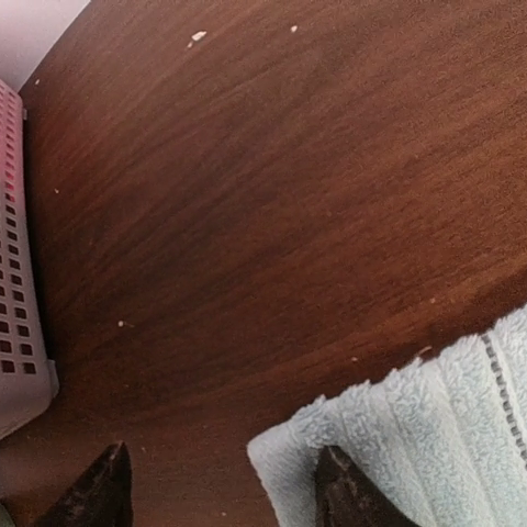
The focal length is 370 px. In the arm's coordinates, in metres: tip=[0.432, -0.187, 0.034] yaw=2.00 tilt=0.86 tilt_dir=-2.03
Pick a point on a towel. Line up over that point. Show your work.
Towel: pixel (455, 436)
Going straight down, the gripper lands at: (254, 453)
Gap right in the picture ≈ 0.060 m
Gap up in the picture ≈ 0.009 m
Picture right, in the arm's axes = (cos(yaw), sin(yaw)) = (cos(2.00), sin(2.00)) = (-0.416, 0.909)
Picture up, in the arm's axes = (-sin(yaw), cos(yaw)) = (-0.909, -0.416)
Move = gap right × picture right + gap up × picture up = 0.060 × (-0.416, 0.909) + 0.009 × (-0.909, -0.416) = (-0.033, 0.051) m
Target = tip + move = (0.432, -0.187) + (-0.033, 0.051) = (0.399, -0.136) m
Distance to move = √((-0.033)² + 0.051²) = 0.061 m
Lined up to begin with (within 0.02 m)? 0.061 ≥ 0.02, so no
